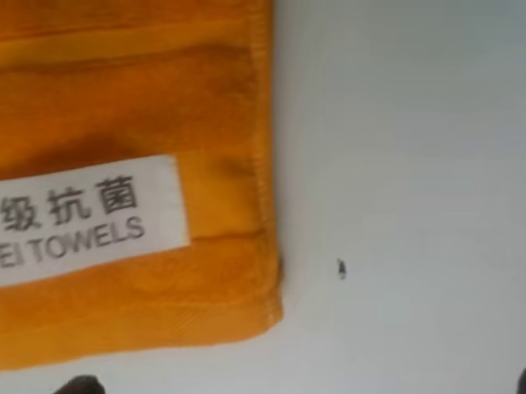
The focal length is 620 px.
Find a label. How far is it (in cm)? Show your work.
Position in the image: (57, 217)
Opposite edges: (58, 172), (73, 270)
Size in the image = √((73 - 58)² + (270 - 172)²) = 99 px
Real size ≈ 3.0 cm
Distance from the camera = focal length · real size / size in the image = 620 · 3.0 / 99 = 18.8 cm
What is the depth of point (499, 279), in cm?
20.5
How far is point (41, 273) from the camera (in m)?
0.184
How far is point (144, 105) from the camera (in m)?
0.179
